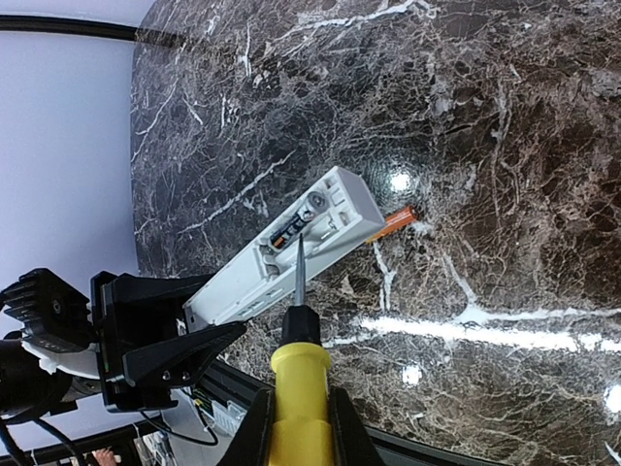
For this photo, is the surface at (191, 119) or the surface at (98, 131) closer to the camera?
I'd say the surface at (191, 119).
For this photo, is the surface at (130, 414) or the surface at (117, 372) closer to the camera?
I'd say the surface at (117, 372).
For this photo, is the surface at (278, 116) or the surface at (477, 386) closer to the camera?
I'd say the surface at (477, 386).
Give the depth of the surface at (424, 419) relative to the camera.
Its depth is about 21.1 centimeters.
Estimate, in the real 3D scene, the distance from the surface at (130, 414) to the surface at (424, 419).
That's roughly 75.4 centimeters.
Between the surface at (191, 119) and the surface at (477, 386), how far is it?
~44.8 centimeters
